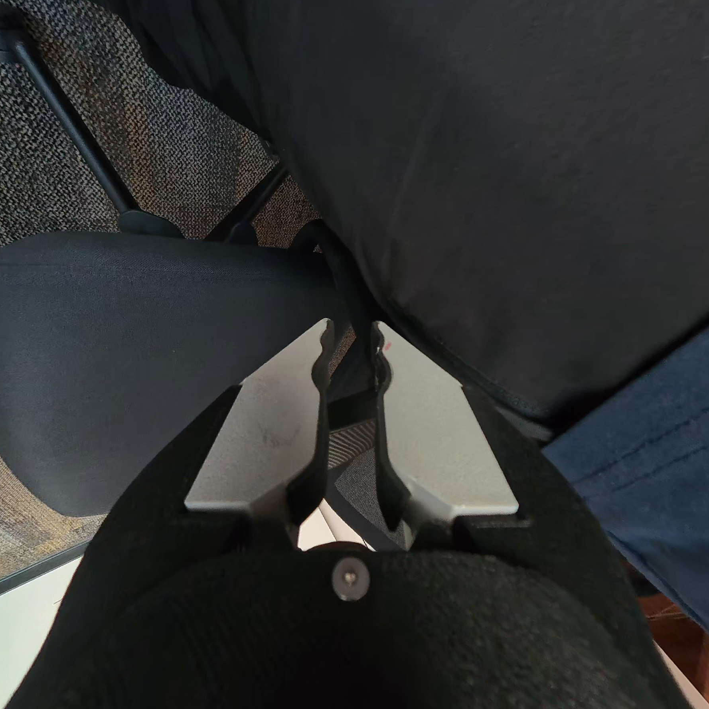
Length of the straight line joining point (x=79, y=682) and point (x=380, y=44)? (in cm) Measured point to point, point (x=79, y=682) and point (x=380, y=44) are 18.4 centimeters apart.
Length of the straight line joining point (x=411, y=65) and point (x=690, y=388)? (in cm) Measured point to point, point (x=411, y=65) and point (x=690, y=388) are 14.3 centimeters apart.
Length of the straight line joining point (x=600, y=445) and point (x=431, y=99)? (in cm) Measured point to point, point (x=600, y=445) and point (x=431, y=99) are 14.2 centimeters apart.
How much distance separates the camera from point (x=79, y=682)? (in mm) The distance between the lens and point (x=79, y=682) is 40 millimeters.
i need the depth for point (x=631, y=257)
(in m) From the viewpoint of this photo, point (x=631, y=257) is 0.101 meters away.
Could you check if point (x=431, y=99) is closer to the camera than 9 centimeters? no
